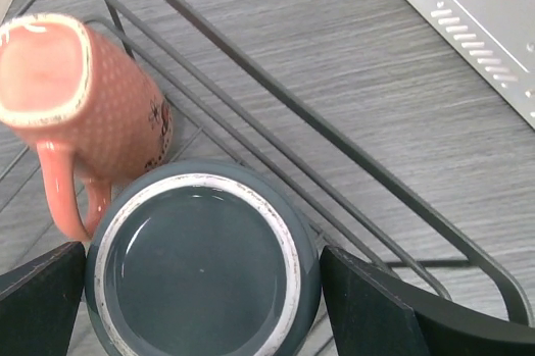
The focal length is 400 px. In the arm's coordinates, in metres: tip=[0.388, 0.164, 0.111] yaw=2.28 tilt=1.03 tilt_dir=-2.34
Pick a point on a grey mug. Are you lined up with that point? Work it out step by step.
Grey mug: at (203, 281)
Going straight down, the gripper lands at: (202, 256)
Gap right in the picture ~ 0.003 m
Gap up in the picture ~ -0.009 m
Picture right, in the arm's axes = (cos(yaw), sin(yaw)) = (cos(2.28), sin(2.28)) = (-0.651, 0.759)
Picture up, in the arm's axes = (-sin(yaw), cos(yaw)) = (-0.759, -0.651)
Move = gap right * picture right + gap up * picture up = 0.003 * (-0.651, 0.759) + (-0.009) * (-0.759, -0.651) = (0.005, 0.008) m
Target = tip + move = (0.388, 0.164) + (0.005, 0.008) = (0.393, 0.172) m
Length of the move = sqrt(0.005**2 + 0.008**2) = 0.009 m
Lined up (within 0.02 m)? 0.009 < 0.02, so yes
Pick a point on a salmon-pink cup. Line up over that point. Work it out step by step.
Salmon-pink cup: at (76, 87)
Going straight down, the gripper lands at: (202, 256)
Gap right in the picture ~ -0.043 m
Gap up in the picture ~ 0.061 m
Picture right, in the arm's axes = (cos(yaw), sin(yaw)) = (cos(2.28), sin(2.28)) = (-0.651, 0.759)
Picture up, in the arm's axes = (-sin(yaw), cos(yaw)) = (-0.759, -0.651)
Move = gap right * picture right + gap up * picture up = -0.043 * (-0.651, 0.759) + 0.061 * (-0.759, -0.651) = (-0.018, -0.072) m
Target = tip + move = (0.388, 0.164) + (-0.018, -0.072) = (0.370, 0.092) m
Length of the move = sqrt((-0.018)**2 + (-0.072)**2) = 0.074 m
Lined up to begin with (within 0.02 m)? 0.074 >= 0.02, so no
